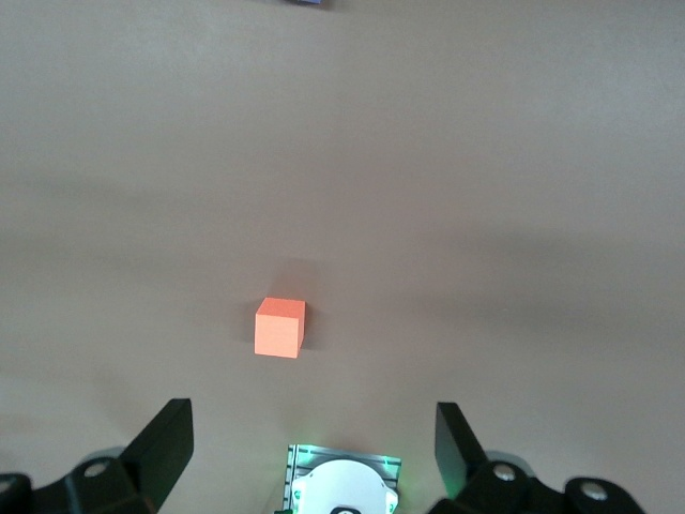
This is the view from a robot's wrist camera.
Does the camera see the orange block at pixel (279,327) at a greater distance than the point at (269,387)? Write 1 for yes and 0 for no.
0

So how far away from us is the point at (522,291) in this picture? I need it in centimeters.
In this image, the depth of the point at (522,291) is roughly 59.2 cm.

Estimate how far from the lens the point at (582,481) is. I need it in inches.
The distance from the camera to the point at (582,481) is 3.9 in.

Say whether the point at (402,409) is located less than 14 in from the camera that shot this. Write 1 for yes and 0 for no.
0

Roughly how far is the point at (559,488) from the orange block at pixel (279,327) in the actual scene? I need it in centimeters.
The Euclidean distance from the point at (559,488) to the orange block at pixel (279,327) measures 51.4 cm.

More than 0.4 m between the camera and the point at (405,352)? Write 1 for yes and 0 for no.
1

